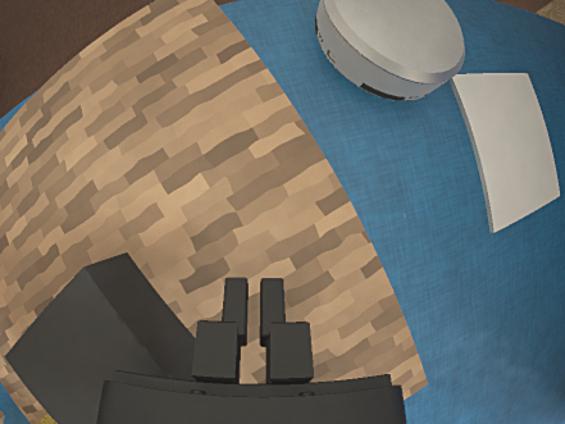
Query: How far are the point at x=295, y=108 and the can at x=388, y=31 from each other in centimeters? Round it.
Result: 6cm
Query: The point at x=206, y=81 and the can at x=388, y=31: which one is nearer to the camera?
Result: The can at x=388, y=31
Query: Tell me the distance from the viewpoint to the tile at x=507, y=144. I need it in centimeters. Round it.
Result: 15cm
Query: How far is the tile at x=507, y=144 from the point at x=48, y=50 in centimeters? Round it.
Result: 152cm
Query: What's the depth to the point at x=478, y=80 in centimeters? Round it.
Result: 14cm
